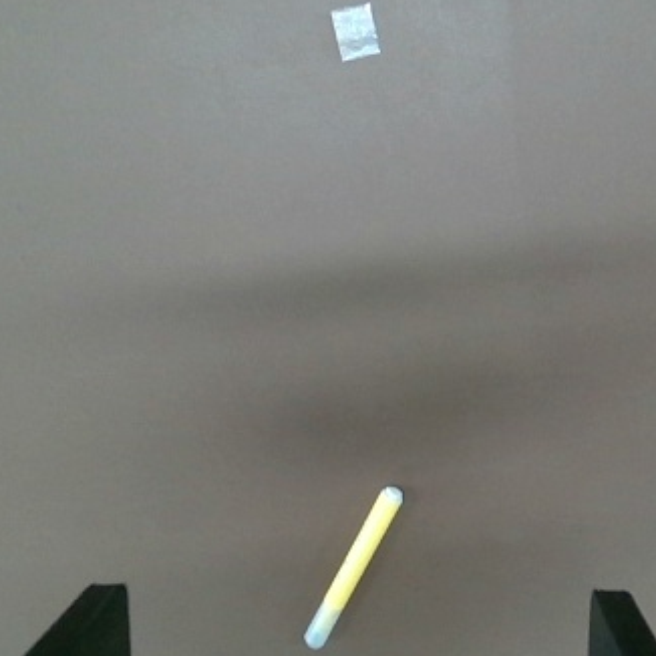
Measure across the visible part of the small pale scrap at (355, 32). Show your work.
True size ≈ 3.0 cm
Endpoints: (350, 6), (361, 57)
Size in pixels = √((361 − 350)² + (57 − 6)²) = 52 px
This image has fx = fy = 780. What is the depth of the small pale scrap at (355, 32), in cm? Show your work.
Distance from the camera = focal length × true size / size in pixels = 780 × 3.0 / 52 = 45.0 cm
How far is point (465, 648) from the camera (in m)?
0.568
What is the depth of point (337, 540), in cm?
54.5
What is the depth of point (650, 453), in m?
0.533
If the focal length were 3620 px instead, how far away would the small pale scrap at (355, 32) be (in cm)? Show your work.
Distance from the camera = focal length × true size / size in pixels = 3620 × 3.0 / 52 = 208.8 cm
